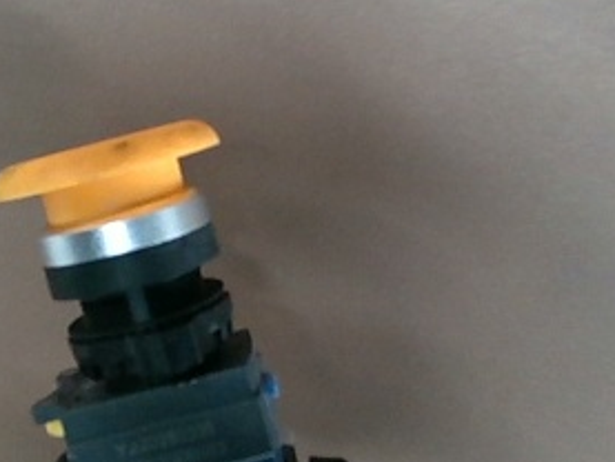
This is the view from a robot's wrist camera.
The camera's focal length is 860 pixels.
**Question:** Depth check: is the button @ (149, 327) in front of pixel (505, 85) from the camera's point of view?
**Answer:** yes

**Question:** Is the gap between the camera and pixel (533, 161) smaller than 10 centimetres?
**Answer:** no

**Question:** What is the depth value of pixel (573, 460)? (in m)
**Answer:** 0.211 metres

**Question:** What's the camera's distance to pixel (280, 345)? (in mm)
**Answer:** 201 millimetres

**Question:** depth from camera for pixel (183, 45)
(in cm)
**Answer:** 18.0 centimetres

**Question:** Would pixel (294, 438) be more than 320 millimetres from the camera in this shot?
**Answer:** no

